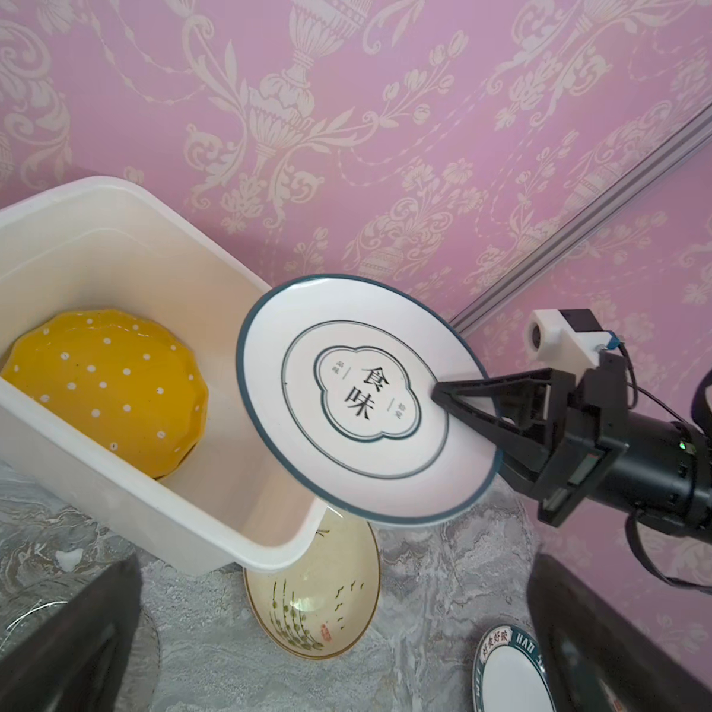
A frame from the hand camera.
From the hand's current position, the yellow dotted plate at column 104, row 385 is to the left.
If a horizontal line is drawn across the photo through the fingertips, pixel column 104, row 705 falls below it.
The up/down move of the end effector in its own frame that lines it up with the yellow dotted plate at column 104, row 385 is 13.7 centimeters down.
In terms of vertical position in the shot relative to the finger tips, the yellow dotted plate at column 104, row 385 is further up.
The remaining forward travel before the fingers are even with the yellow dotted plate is 31.0 centimeters.
